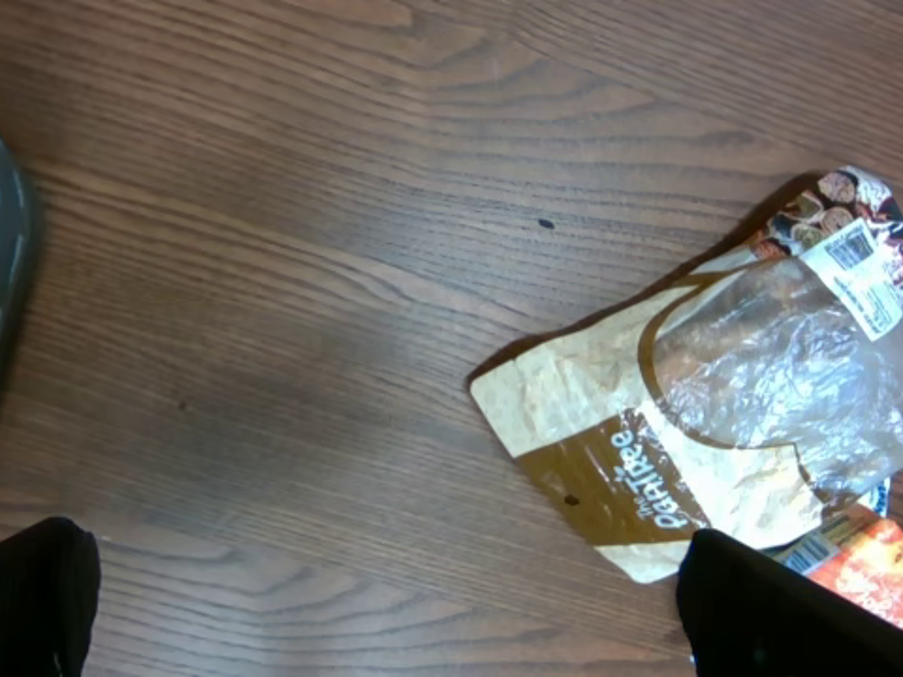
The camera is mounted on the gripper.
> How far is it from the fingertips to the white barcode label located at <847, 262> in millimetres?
293mm
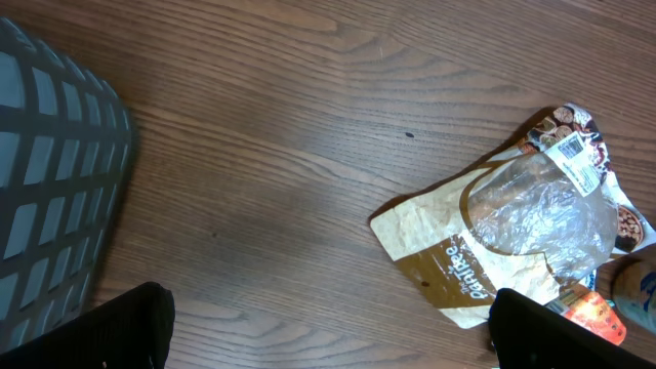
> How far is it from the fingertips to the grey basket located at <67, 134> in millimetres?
178mm
